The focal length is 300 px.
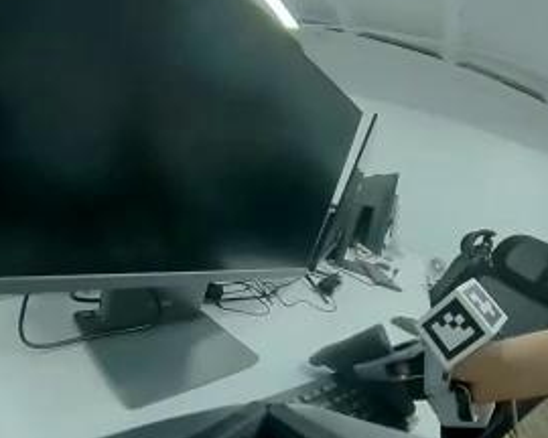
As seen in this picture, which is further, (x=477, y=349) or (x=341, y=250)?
(x=341, y=250)

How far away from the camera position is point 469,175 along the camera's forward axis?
3.508m

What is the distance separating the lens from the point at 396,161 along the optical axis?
386.6 cm

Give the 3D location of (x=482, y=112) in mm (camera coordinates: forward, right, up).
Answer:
(3500, 2665, 1421)

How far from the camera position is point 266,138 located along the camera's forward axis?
384 mm

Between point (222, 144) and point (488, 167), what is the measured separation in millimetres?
4166

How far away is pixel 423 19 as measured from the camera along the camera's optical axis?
331.4 cm

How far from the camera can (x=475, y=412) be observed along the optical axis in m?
0.283

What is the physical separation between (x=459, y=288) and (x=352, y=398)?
20.6cm

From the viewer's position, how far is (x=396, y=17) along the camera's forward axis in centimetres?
350.4

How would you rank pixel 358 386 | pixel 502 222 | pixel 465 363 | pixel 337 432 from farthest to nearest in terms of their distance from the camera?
pixel 502 222
pixel 358 386
pixel 465 363
pixel 337 432

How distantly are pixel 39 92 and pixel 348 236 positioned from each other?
1.297 meters

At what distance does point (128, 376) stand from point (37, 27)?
346 millimetres

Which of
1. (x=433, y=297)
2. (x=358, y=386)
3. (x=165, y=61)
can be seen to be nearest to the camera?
(x=165, y=61)

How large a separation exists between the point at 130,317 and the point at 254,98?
32.5 centimetres

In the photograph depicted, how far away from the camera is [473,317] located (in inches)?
11.13

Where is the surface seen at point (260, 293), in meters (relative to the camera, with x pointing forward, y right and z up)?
(0.709, -0.031, -0.176)

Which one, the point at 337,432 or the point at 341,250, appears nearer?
the point at 337,432

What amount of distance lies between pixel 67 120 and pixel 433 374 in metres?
0.433

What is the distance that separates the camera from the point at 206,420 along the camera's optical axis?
8.3cm

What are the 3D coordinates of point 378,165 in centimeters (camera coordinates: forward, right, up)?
(395.7, 137.5, 72.3)

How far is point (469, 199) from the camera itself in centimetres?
348.7
